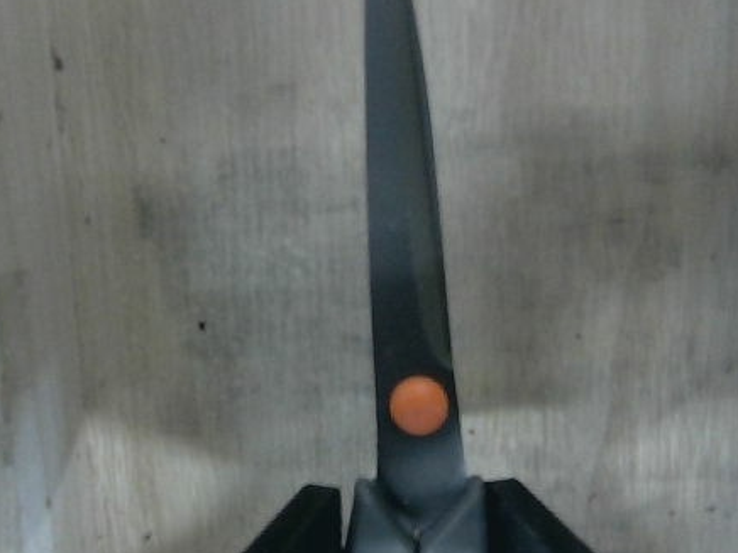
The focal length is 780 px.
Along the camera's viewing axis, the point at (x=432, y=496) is 13.1 cm out.
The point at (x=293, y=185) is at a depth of 16.0 cm.
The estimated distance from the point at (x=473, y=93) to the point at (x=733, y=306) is 7.1 cm.
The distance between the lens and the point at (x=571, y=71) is 15.7 cm.
